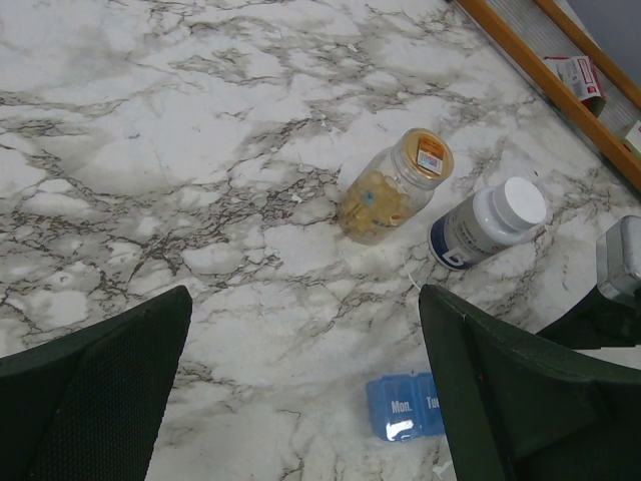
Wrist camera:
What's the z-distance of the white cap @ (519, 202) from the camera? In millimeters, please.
276mm
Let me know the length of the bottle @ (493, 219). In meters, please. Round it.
0.09m
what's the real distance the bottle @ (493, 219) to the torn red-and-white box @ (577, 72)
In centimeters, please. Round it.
36cm
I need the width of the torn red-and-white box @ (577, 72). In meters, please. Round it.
0.04m
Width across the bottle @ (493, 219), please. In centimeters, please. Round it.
5cm
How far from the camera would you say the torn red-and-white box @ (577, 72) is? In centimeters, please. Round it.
50cm
